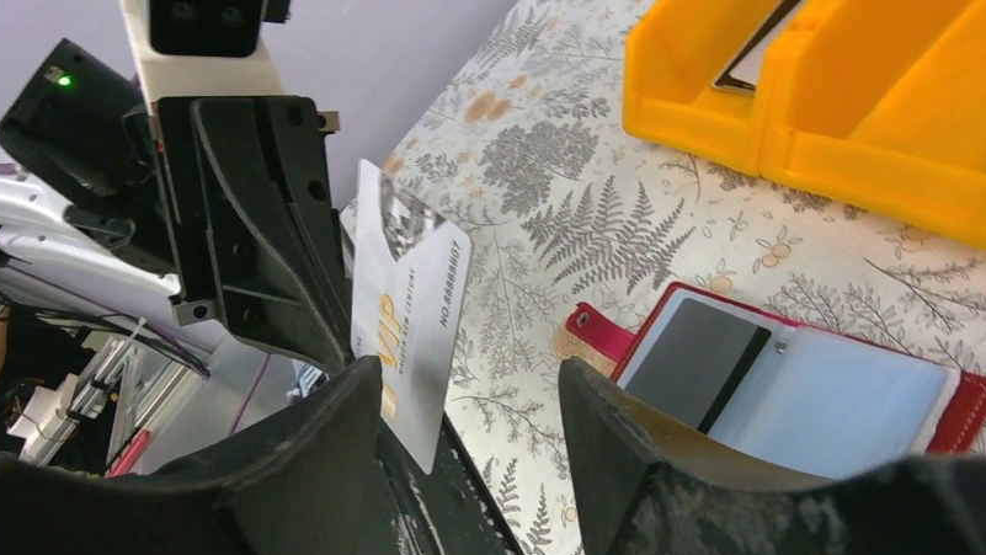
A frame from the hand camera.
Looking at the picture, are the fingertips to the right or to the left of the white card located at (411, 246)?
Right
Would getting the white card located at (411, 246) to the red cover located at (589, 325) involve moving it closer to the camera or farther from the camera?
Farther
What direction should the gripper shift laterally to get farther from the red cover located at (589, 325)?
Left
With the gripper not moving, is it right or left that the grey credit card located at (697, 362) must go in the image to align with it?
Left
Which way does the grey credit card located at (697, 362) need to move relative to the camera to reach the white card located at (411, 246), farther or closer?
Closer
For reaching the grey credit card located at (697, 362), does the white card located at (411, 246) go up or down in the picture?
Down
